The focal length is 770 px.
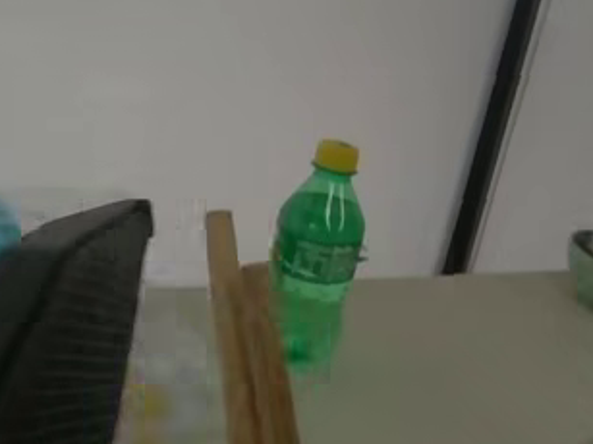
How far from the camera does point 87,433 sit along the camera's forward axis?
0.265ft

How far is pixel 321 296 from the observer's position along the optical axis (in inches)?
21.47

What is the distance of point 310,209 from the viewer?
536 millimetres

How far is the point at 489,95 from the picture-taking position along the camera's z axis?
3.247 feet

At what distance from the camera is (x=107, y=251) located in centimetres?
8.8

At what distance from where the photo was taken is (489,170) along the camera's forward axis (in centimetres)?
101.3

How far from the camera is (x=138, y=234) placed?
10.0 cm
